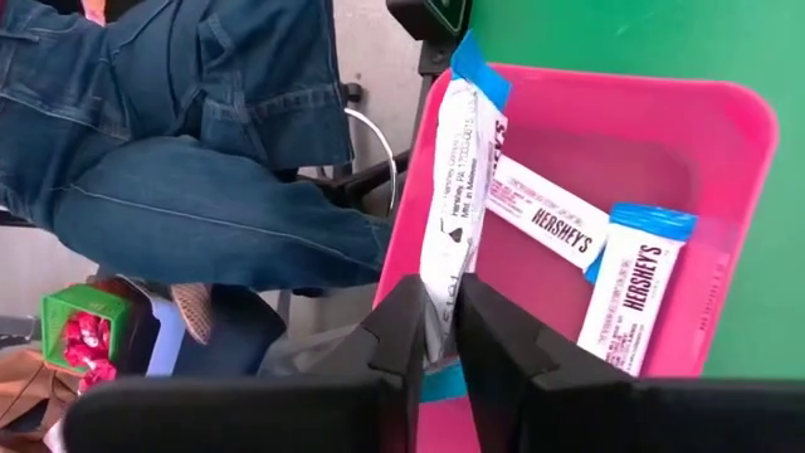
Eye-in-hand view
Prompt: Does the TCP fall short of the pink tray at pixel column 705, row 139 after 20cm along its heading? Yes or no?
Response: no

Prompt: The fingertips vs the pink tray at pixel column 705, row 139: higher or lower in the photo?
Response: The fingertips are lower in the photo.

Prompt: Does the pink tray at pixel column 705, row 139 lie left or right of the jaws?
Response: Easy: right.

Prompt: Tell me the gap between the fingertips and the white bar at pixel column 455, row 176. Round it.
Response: 3cm.

